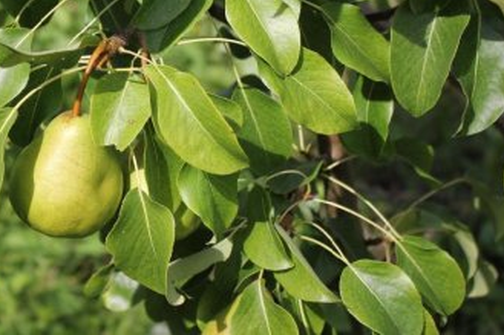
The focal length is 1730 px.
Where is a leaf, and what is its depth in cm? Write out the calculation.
Position in the image: (486, 66)
Endpoints: (481, 130), (489, 0)
Apparent size = sqrt((489 - 481)^2 + (130 - 0)^2) = 130 px
Physical size: about 7.6 cm
Depth = focal length * physical size / apparent size = 1730 * 7.6 / 130 = 101.1 cm
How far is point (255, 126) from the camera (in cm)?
98.8
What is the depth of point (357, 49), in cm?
98.8
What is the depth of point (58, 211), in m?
0.944
